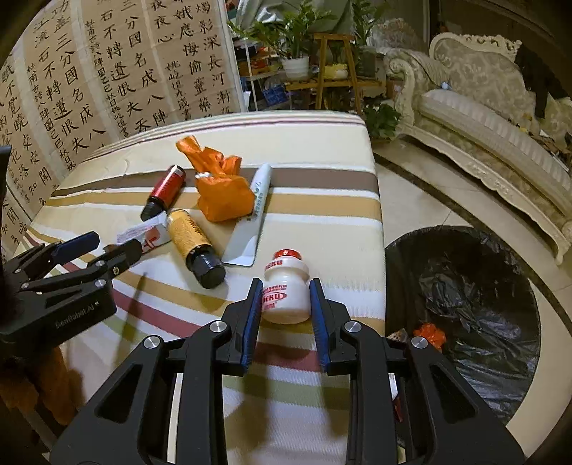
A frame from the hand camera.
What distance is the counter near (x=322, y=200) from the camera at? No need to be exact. 0.18 meters
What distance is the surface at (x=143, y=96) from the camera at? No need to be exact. 0.66 meters
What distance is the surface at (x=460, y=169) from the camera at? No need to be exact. 1.14 meters
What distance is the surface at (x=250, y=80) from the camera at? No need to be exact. 1.05 meters
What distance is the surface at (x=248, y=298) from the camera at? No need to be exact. 0.10 meters
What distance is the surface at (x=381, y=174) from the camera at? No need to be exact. 1.17 meters
